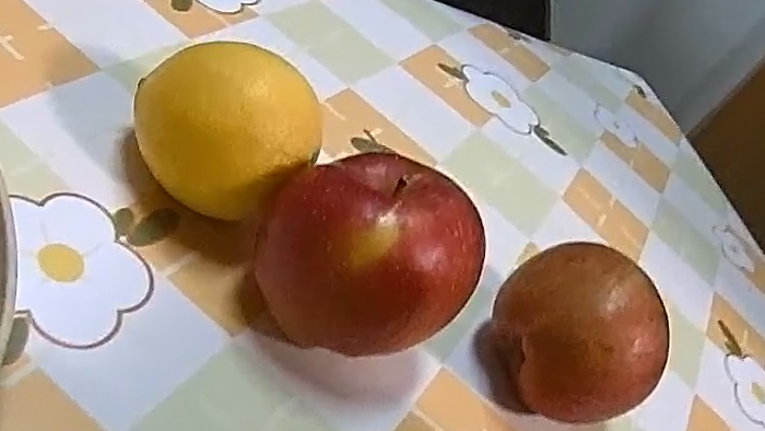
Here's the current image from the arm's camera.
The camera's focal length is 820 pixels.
<question>If this photo were mirrored by mistake, on which side of the dull red fruit located at (578, 332) would the red apple located at (371, 255) appear, left or right?</question>
<answer>right</answer>
<question>The red apple located at (371, 255) is not as close as the dull red fruit located at (578, 332) to which side edge of the photo, right or left?</question>
<answer>right</answer>
